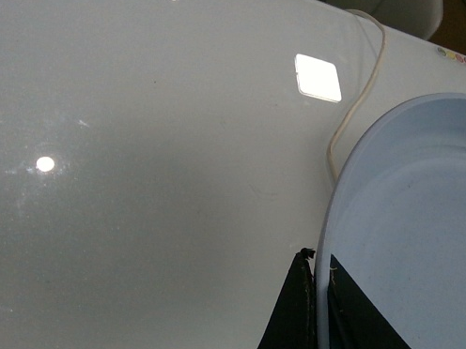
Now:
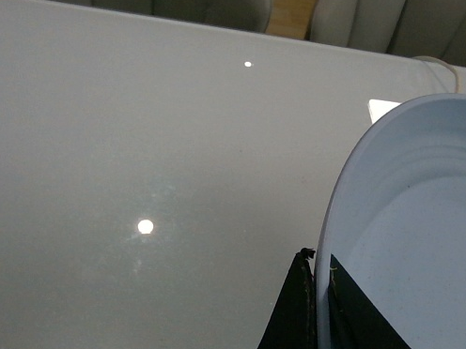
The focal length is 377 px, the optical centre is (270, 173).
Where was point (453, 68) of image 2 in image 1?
[382, 27]
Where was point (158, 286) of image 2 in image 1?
[48, 226]
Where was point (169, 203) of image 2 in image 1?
[66, 133]
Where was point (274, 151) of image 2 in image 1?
[194, 88]
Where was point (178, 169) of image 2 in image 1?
[80, 96]
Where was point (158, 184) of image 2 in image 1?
[53, 111]
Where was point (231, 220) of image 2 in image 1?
[140, 159]
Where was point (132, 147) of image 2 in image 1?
[21, 64]
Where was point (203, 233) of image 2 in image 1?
[106, 170]
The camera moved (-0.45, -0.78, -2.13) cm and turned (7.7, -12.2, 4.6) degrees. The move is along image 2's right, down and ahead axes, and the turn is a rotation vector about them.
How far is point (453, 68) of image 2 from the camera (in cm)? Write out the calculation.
In image 1: (382, 27)
Lens distortion: small
With the camera's turn undone = (382, 27) rotated by (-7.7, 12.2, -4.6) degrees = (458, 61)
Disparity in y = 61 − 68 = -7 px, too small to triangulate
Depth ≈ 70.0 cm
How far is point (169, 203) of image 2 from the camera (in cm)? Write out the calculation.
In image 1: (66, 133)
Lens distortion: small
With the camera's turn undone = (66, 133) rotated by (-7.7, 12.2, -4.6) degrees = (160, 197)
Disparity in x = 160 − 169 = -9 px, too small to triangulate
Depth ≈ 41.3 cm
